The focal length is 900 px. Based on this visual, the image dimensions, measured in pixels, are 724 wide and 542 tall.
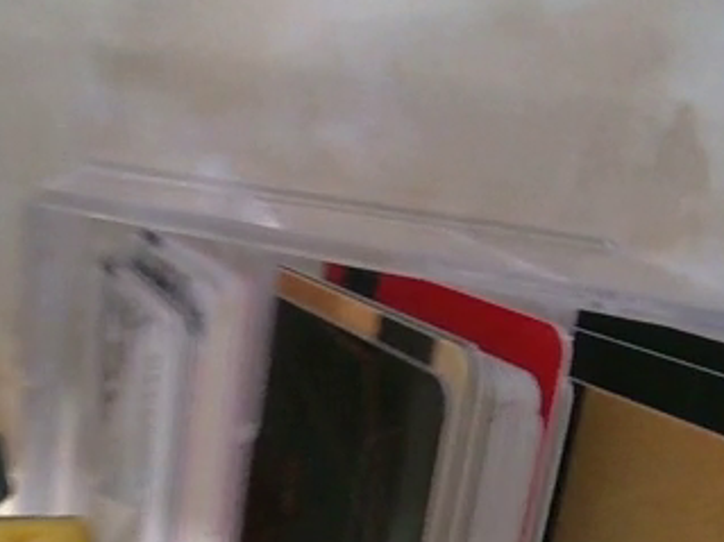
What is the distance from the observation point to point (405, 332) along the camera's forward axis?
0.10m

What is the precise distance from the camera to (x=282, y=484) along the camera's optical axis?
0.11m

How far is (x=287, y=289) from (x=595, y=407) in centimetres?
4.1

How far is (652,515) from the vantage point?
92 millimetres

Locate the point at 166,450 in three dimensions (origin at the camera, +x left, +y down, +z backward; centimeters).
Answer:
(2.5, 2.3, -11.2)

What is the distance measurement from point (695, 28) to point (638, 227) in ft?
0.10

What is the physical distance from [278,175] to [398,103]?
23 millimetres

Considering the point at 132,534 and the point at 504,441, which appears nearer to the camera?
the point at 504,441

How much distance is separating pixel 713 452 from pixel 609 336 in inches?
0.71

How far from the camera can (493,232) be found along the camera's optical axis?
14.9 centimetres

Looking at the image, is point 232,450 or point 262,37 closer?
point 232,450

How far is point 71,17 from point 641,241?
0.10 metres

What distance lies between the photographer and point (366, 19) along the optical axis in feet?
0.49

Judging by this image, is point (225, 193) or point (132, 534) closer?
point (132, 534)

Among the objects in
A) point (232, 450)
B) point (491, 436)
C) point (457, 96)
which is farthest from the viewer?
point (457, 96)

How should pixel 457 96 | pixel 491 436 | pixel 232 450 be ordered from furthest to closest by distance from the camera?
pixel 457 96
pixel 232 450
pixel 491 436

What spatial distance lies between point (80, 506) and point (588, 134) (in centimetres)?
10.1

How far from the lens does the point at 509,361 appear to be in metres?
0.09

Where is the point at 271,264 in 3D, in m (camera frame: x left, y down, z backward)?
(0.011, -0.001, -0.113)

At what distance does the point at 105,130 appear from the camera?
158 mm

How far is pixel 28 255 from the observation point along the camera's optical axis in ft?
0.53

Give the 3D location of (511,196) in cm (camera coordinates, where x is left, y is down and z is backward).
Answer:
(-2.4, -1.2, -14.8)

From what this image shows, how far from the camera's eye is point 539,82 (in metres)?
0.15
